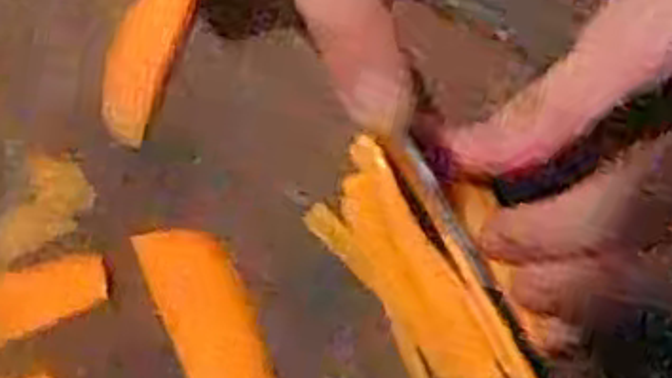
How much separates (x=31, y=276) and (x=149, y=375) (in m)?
0.043

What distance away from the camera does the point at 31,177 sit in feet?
1.122

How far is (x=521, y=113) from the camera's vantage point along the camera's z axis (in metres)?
0.325

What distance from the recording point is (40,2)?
1.164ft

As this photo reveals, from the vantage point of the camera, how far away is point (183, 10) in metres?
0.345

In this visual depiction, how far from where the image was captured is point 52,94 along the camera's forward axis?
1.143ft

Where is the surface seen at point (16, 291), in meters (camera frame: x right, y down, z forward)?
(-0.087, 0.028, 0.328)

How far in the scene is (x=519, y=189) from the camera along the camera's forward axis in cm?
32.0

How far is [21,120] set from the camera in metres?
0.347

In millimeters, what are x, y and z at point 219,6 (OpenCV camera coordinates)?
(-33, -51, 347)

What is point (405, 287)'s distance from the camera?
1.085 ft

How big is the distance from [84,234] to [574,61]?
0.139 metres

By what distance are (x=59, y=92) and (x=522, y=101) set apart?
0.130m

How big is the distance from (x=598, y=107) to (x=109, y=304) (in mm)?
139

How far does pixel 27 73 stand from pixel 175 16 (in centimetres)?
4.6

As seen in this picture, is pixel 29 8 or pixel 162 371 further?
pixel 29 8

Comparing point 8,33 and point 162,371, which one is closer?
point 162,371

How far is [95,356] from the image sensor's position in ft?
1.054

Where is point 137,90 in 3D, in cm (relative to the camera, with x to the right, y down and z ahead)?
(-5.6, -2.8, 34.3)

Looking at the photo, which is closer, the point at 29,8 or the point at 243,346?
the point at 243,346
